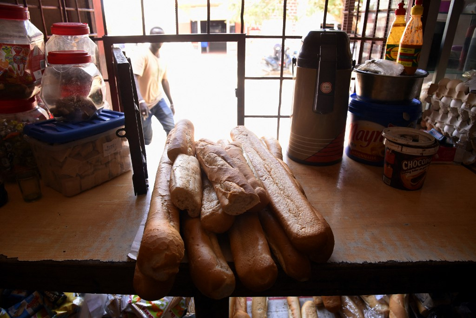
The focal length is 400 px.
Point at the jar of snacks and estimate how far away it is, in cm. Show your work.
Pixel: (72, 86)
Opposite edges: (60, 51), (84, 119)
Apparent size = √((84 − 60)² + (119 − 51)²) = 72 px
True size ≈ 18.5 cm
Distance from the camera = focal length × true size ÷ apparent size = 400 × 18.5 ÷ 72 = 102.8 cm
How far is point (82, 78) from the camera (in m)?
1.020
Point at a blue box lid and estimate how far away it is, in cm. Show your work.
Pixel: (74, 128)
Opposite edges: (23, 133), (124, 119)
Apparent size = √((124 − 23)² + (133 − 119)²) = 102 px
True size ≈ 24.9 cm
Distance from the camera = focal length × true size ÷ apparent size = 400 × 24.9 ÷ 102 = 97.6 cm
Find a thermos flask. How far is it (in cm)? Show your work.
Pixel: (320, 98)
Opposite edges: (313, 164), (328, 29)
Apparent size = √((328 − 313)² + (164 − 29)²) = 136 px
True size ≈ 37.0 cm
Distance from the camera = focal length × true size ÷ apparent size = 400 × 37.0 ÷ 136 = 108.8 cm
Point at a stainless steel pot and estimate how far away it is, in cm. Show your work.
Pixel: (388, 86)
Opposite edges: (355, 87), (420, 86)
Apparent size = √((420 − 355)² + (87 − 86)²) = 65 px
True size ≈ 17.8 cm
Distance from the camera = focal length × true size ÷ apparent size = 400 × 17.8 ÷ 65 = 109.5 cm
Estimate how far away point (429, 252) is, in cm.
82.4
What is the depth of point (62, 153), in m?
0.948
